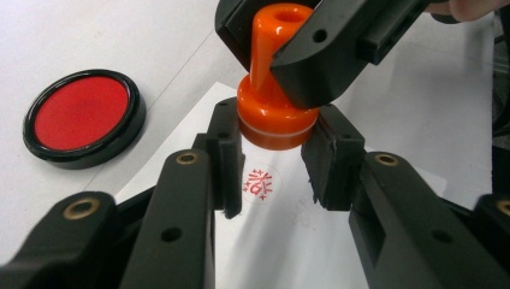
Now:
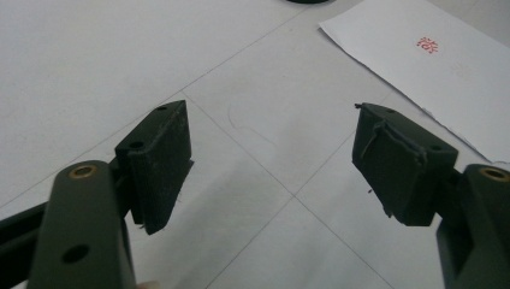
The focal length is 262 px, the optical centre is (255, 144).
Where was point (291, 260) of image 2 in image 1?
out of view
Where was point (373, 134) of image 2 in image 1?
on the gripper
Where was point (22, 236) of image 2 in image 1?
on the gripper
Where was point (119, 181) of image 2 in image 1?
on the gripper
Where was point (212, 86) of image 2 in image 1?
out of view
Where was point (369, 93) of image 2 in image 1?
out of view
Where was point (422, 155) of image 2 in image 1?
on the gripper
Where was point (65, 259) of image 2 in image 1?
on the gripper
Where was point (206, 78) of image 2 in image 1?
out of view
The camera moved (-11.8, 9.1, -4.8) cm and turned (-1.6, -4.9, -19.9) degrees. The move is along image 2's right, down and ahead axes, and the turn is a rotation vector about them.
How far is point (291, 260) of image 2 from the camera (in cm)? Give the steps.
Match in image 1: out of view, so can't triangulate
Depth by eye ~ 11.7 cm
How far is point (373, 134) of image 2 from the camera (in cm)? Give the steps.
Match in image 1: it moves with the camera, so can't triangulate
Depth by eye ~ 9.4 cm
